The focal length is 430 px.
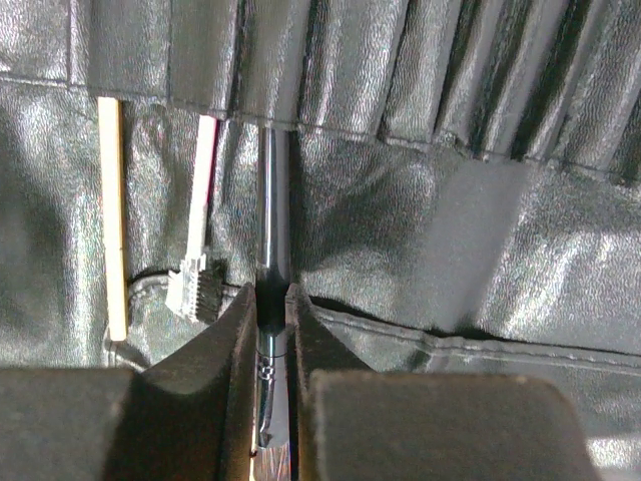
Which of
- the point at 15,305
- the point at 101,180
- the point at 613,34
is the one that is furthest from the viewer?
the point at 15,305

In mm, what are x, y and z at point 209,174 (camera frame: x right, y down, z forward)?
(-38, -22, 145)

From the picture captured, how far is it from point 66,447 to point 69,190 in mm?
149

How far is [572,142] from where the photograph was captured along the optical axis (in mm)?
135

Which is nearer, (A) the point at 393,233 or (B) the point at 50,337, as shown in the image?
(A) the point at 393,233

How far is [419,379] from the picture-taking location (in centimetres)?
3.4

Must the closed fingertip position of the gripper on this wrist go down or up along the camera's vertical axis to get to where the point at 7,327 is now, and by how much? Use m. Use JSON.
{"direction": "down", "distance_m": 0.020}

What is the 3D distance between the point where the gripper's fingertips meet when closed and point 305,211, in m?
0.030

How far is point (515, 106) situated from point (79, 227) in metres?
0.156

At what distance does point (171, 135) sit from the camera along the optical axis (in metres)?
0.143

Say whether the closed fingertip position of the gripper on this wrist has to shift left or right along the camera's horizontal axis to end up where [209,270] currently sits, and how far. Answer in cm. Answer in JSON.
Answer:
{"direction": "left", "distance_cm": 2.6}

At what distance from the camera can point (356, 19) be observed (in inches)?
4.89

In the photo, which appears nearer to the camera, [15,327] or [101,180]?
[101,180]

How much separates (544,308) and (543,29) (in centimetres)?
9.0

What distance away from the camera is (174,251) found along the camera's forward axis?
0.159 meters

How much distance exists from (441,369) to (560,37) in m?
0.115

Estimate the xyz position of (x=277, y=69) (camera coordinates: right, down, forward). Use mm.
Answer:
(-13, -52, 129)

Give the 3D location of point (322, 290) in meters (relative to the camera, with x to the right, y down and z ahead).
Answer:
(0.000, 0.018, 0.161)

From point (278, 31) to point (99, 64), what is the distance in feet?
0.192

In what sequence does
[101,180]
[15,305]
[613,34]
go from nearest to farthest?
[613,34], [101,180], [15,305]

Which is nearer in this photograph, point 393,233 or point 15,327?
point 393,233

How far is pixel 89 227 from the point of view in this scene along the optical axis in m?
0.159

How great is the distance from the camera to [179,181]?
0.148 m

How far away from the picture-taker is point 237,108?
0.135 meters

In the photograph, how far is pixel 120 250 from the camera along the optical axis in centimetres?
15.5

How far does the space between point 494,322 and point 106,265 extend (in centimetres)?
14.5

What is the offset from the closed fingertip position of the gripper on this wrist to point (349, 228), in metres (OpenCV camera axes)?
(0.025, -0.023, 0.003)
